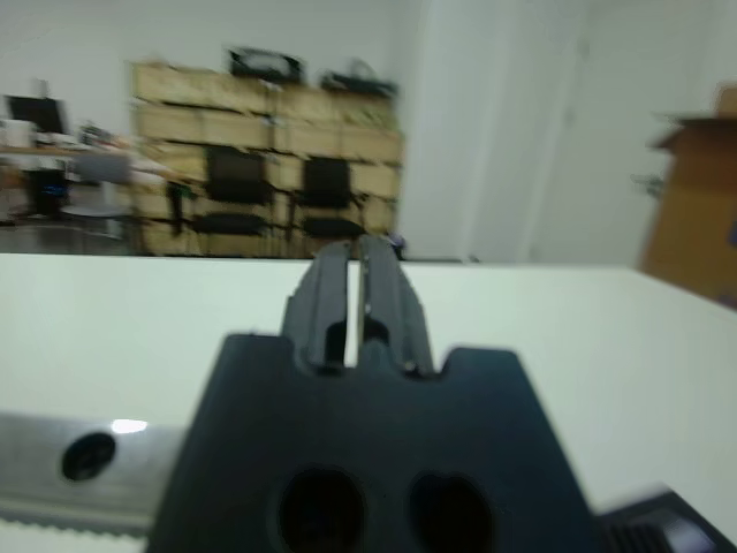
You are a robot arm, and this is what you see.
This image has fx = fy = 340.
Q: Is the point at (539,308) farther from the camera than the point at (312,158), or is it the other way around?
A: the point at (312,158)
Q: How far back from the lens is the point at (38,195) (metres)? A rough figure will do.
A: 3.0m
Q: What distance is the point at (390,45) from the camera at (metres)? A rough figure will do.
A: 2.8m
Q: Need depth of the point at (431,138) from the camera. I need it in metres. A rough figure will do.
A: 2.6m
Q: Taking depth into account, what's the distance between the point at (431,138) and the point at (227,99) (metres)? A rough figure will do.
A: 1.6m
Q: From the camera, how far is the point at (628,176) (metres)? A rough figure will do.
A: 2.0m
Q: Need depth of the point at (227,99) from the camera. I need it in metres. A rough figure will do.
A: 2.6m
